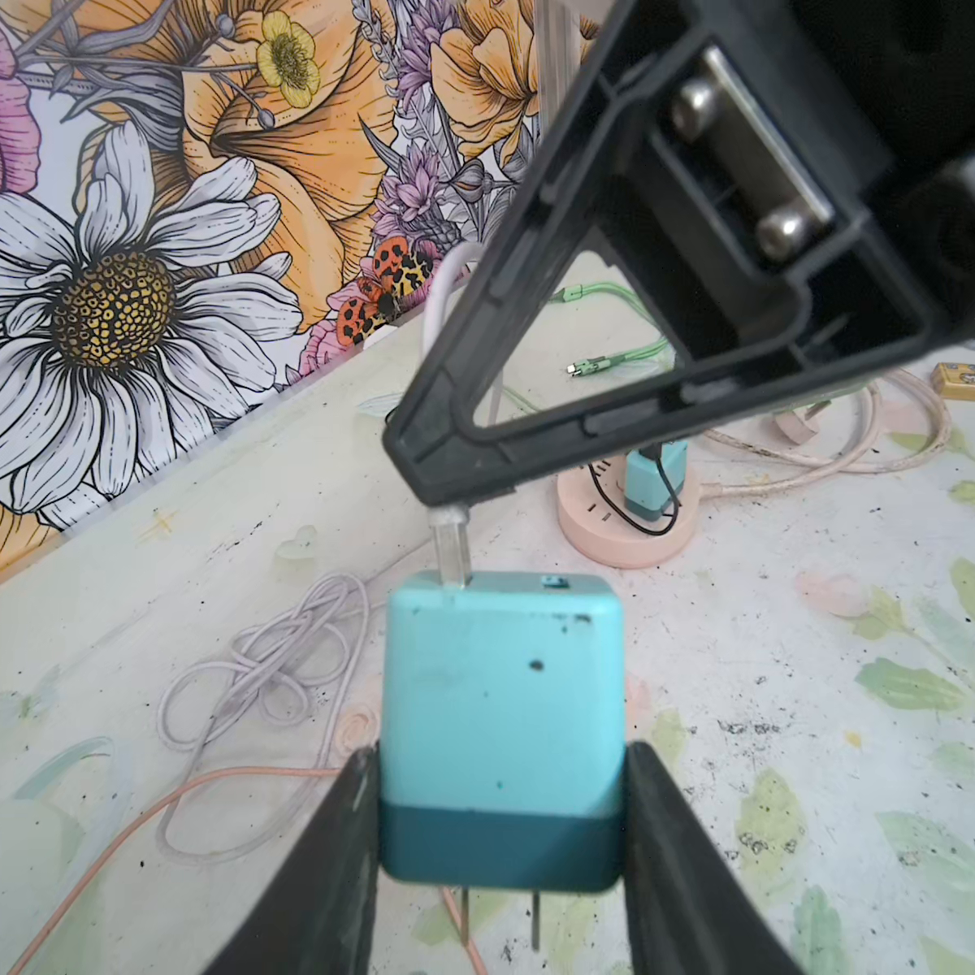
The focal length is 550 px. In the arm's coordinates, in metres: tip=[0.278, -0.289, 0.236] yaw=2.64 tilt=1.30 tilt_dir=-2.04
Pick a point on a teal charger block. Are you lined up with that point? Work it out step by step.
Teal charger block: pixel (502, 699)
Going straight down, the gripper lands at: (497, 786)
Error right in the image ≈ 0.003 m
Error up in the image ≈ 0.006 m
Image right, in the arm's axes = (cos(yaw), sin(yaw)) = (cos(2.64), sin(2.64)) = (-0.877, 0.481)
Image up, in the arm's axes = (-sin(yaw), cos(yaw)) = (-0.481, -0.877)
Move = error right · image right + error up · image up = 0.003 · (-0.877, 0.481) + 0.006 · (-0.481, -0.877) = (-0.006, -0.004) m
Target = tip + move = (0.278, -0.289) + (-0.006, -0.004) = (0.272, -0.293) m
Distance to move = √((-0.006)² + (-0.004)²) = 0.007 m
Lined up (within 0.02 m)? 0.007 < 0.02, so yes
